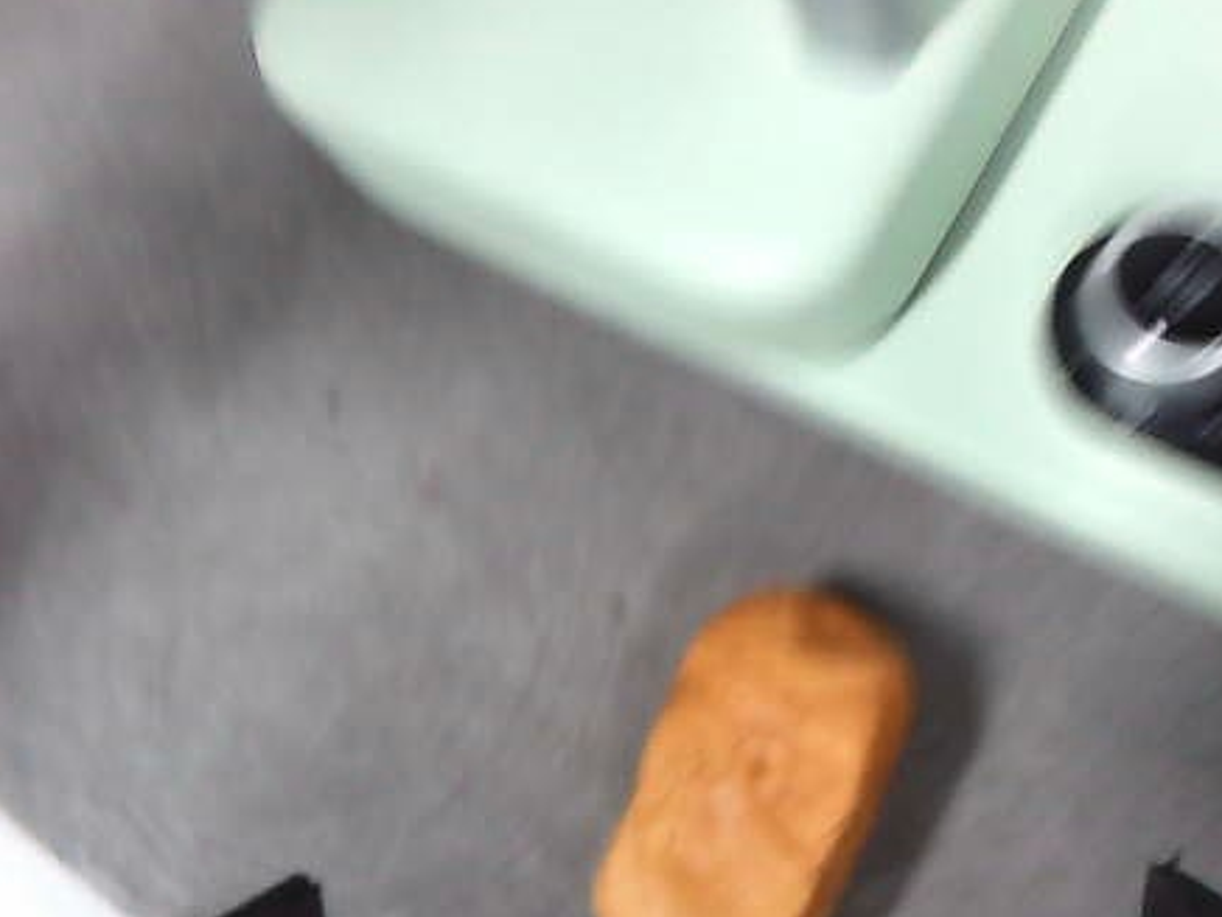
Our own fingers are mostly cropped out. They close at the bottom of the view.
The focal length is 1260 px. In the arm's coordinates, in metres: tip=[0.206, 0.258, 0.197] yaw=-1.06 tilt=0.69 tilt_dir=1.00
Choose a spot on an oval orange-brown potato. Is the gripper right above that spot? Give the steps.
Oval orange-brown potato: pixel (758, 797)
Going straight down, the gripper lands at: (1016, 912)
Error right in the image: about -0.042 m
Error up in the image: about 0.023 m
Image right, in the arm's axes = (cos(yaw), sin(yaw)) = (cos(-1.06), sin(-1.06)) = (0.489, -0.872)
Image up, in the arm's axes = (-sin(yaw), cos(yaw)) = (0.872, 0.489)
Move = error right * image right + error up * image up = -0.042 * (0.489, -0.872) + 0.023 * (0.872, 0.489) = (0.000, 0.048) m
Goal = tip + move = (0.206, 0.258) + (0.000, 0.048) = (0.206, 0.306) m
Distance to move = sqrt(0.000^2 + 0.048^2) = 0.048 m
Lined up (within 0.02 m)? 0.048 >= 0.02, so no
